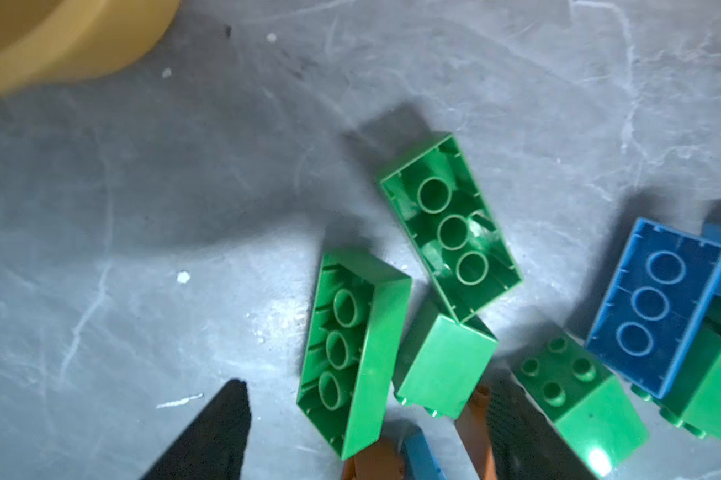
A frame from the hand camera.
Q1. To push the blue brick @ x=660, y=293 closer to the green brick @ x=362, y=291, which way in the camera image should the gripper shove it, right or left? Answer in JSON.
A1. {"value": "left"}

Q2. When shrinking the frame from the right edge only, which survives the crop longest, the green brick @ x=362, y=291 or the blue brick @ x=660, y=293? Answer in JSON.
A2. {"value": "the green brick"}

